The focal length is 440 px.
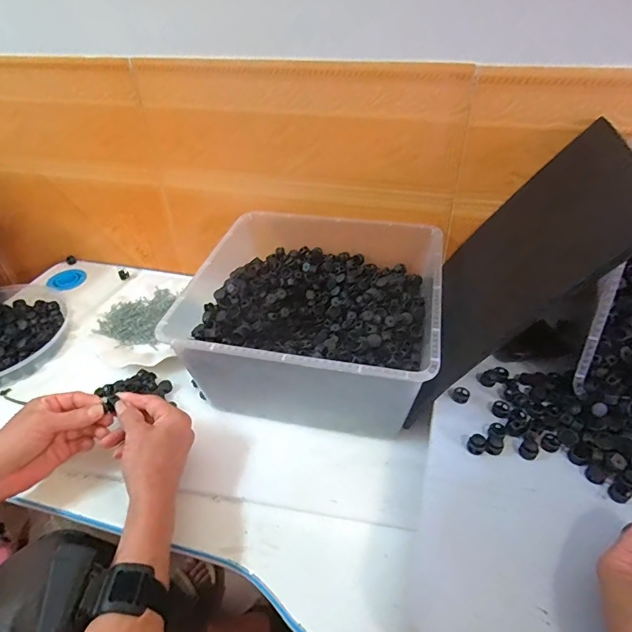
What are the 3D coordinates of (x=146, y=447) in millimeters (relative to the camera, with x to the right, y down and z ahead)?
(-172, 133, 444)

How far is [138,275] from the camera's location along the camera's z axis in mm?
829

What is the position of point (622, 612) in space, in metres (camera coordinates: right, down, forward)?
(0.210, 0.204, 0.301)

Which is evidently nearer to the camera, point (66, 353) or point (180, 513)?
point (180, 513)

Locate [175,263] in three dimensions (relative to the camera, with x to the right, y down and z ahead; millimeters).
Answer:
(-262, -98, 819)

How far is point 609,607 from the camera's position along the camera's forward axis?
31.2 centimetres

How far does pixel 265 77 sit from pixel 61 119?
361 millimetres

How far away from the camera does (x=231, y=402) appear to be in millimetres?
537

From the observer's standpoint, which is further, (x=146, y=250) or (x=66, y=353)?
(x=146, y=250)

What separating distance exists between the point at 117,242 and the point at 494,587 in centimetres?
78.3

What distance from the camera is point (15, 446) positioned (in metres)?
0.447

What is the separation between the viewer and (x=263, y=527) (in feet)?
1.511

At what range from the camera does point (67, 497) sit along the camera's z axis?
1.614ft

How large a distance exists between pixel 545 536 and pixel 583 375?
0.176 m

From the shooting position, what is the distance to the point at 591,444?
437 millimetres

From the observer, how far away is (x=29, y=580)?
0.438 metres

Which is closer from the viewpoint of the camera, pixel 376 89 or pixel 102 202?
pixel 376 89

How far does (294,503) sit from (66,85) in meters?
0.667

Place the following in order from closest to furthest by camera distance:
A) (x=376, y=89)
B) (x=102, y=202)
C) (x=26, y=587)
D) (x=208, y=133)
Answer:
(x=26, y=587)
(x=376, y=89)
(x=208, y=133)
(x=102, y=202)

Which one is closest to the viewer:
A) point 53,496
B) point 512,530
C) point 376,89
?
point 512,530

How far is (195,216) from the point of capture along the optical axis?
2.427 feet

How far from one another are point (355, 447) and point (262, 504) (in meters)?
0.123

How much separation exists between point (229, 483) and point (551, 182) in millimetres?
537
